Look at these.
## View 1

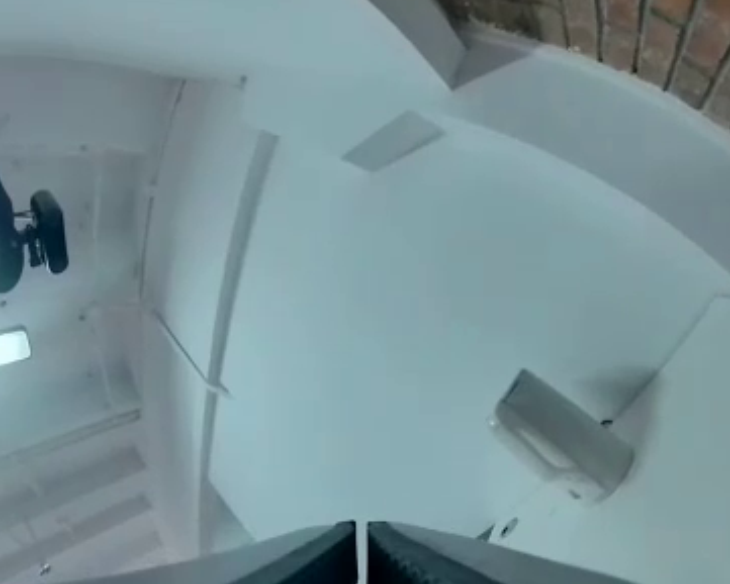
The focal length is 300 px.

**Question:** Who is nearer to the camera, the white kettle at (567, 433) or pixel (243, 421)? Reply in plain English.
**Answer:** In this photo, of the white kettle at (567, 433) and pixel (243, 421), the one closer to the camera is the white kettle at (567, 433).

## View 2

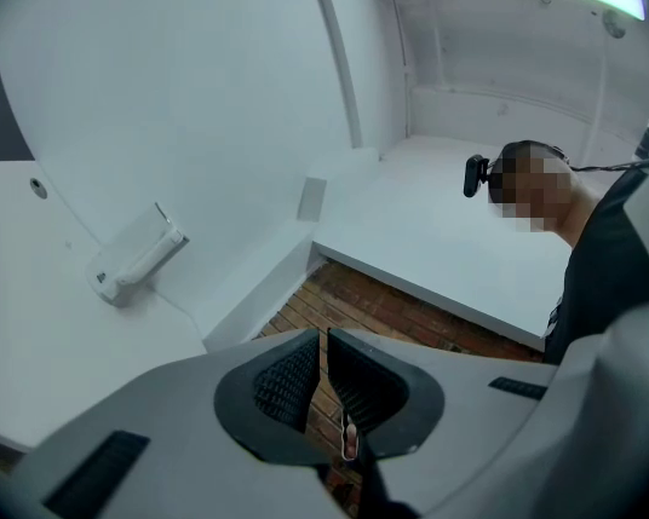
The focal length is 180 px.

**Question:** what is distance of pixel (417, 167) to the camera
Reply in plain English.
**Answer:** In this image, the depth of pixel (417, 167) is roughly 1.035m.

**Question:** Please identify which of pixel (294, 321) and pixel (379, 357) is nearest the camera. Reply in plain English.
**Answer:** Comparing pixel (294, 321) with pixel (379, 357), the nearer to the camera is pixel (379, 357).

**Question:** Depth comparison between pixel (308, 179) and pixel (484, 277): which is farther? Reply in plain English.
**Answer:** Between pixel (484, 277) and pixel (308, 179), the one that lies farther from the camera is pixel (308, 179).

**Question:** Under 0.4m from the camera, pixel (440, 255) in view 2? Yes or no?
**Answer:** no

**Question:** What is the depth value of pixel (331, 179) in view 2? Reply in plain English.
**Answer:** The distance between the lens and pixel (331, 179) in view 2 is 0.772m.

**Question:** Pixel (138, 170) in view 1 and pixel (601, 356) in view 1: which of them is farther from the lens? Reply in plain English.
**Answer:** Between pixel (601, 356) in view 1 and pixel (138, 170) in view 1, the one that lies farther from the camera is pixel (138, 170) in view 1.

